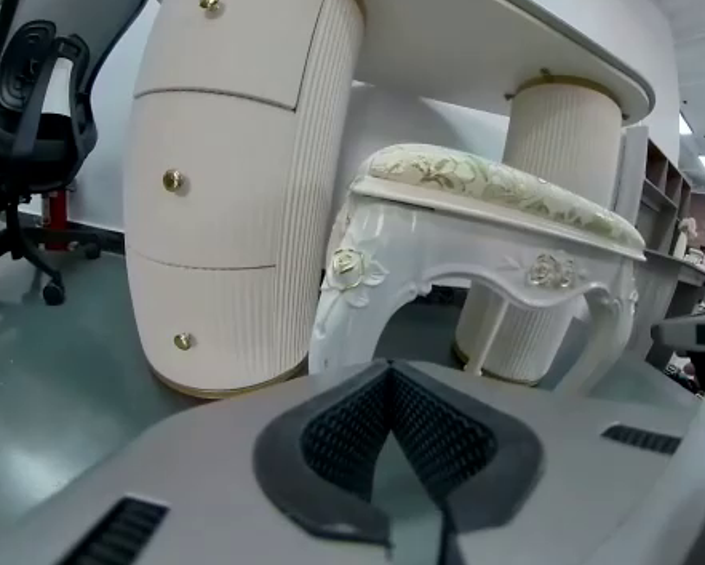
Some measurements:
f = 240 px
true distance the surface at 413,284 to the stool at 488,181: 83 mm
true distance the surface at 312,359 to the surface at 368,116: 780 mm
true distance the surface at 266,260 to the surface at 168,172: 186 mm
true distance the surface at 187,244 to the surface at 262,95: 214 mm
the stool at 488,181 depth: 129 mm
nearer of the surface at 262,95 and the surface at 368,116: The surface at 262,95
depth diff the surface at 266,260 - the surface at 312,359: 214 mm
the surface at 187,244 observed depth: 290 mm
